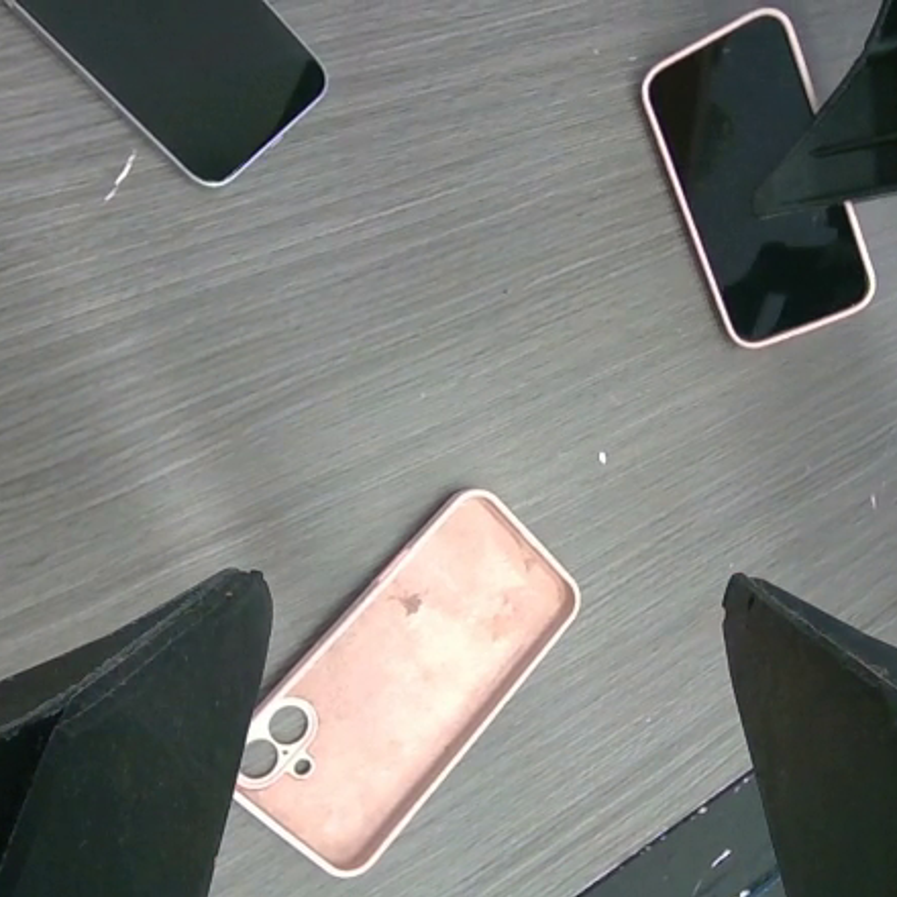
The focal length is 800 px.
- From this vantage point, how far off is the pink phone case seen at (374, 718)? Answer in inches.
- Somewhere near 13.6 inches.
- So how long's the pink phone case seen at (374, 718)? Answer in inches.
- 6.5 inches or so.
